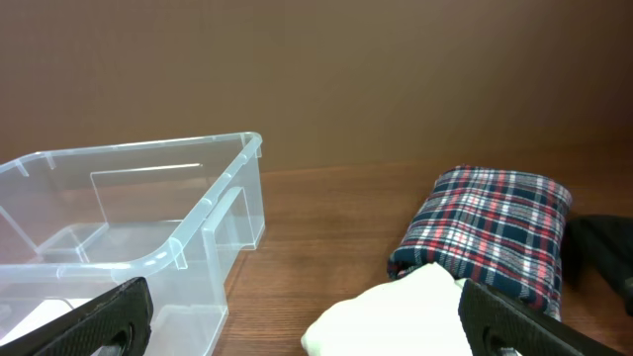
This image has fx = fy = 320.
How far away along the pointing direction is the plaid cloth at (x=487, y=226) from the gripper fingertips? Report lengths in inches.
Roughly 7.9 in
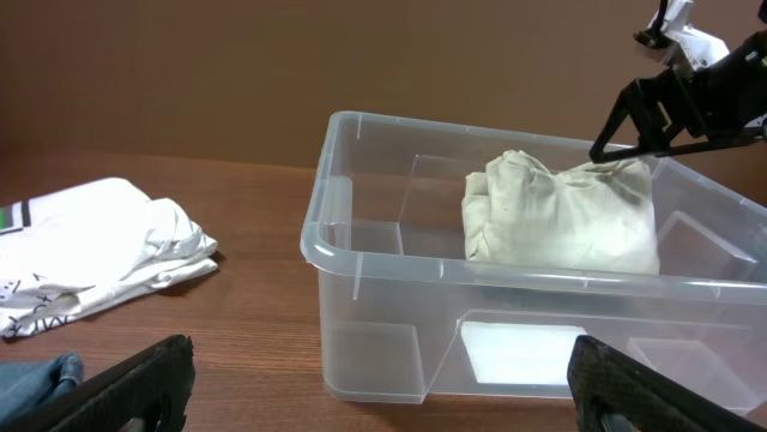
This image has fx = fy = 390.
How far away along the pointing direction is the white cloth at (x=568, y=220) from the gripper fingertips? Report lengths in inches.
Roughly 10.5 in
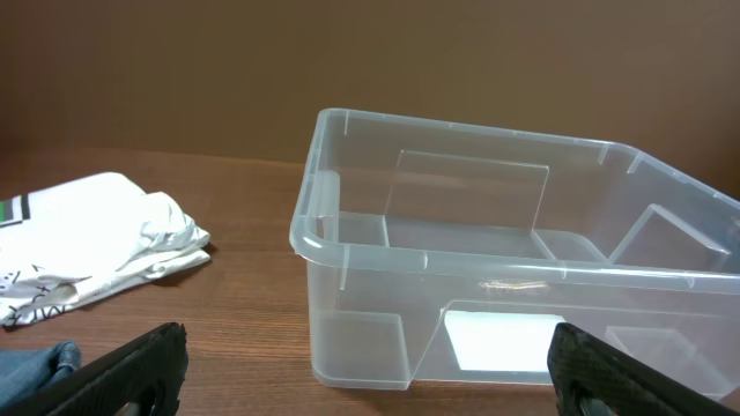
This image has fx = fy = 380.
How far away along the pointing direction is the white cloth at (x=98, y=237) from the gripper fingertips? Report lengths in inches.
Roughly 8.5 in
